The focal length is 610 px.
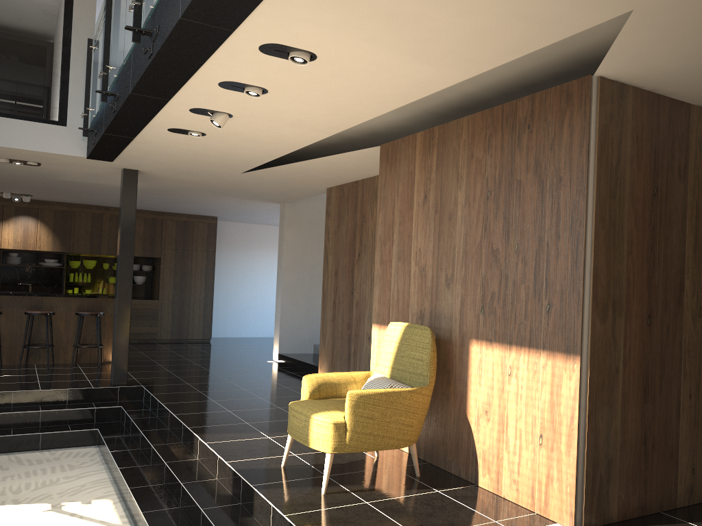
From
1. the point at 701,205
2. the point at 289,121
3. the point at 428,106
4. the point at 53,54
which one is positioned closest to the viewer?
the point at 701,205

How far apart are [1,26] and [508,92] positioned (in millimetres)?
28466

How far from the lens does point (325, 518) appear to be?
3.58 m

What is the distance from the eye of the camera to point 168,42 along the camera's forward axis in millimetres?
3367

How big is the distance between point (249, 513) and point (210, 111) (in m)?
3.00

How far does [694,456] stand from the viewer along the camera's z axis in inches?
161

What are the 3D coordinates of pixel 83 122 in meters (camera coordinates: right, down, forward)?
(-2.75, -1.53, 6.25)

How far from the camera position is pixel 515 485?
3969 millimetres

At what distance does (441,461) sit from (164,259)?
9.29 m

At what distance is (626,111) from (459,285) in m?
1.63

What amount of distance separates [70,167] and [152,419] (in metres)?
3.42

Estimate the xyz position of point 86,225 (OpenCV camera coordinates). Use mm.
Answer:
(-5167, -891, 11853)

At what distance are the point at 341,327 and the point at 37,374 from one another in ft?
13.3

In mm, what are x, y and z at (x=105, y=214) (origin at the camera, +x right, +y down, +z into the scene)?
(-4849, -1121, 12027)

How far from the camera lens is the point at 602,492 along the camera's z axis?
3.65 meters

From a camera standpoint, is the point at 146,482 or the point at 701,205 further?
the point at 146,482

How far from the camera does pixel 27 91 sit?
2688 cm

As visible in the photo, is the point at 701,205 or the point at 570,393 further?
the point at 701,205

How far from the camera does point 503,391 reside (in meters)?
4.11

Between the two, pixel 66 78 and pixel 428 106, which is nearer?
pixel 428 106

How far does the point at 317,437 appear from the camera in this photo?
4064mm

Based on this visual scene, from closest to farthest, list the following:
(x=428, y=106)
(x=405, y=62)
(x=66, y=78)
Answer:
(x=405, y=62) → (x=428, y=106) → (x=66, y=78)

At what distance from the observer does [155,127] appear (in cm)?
537
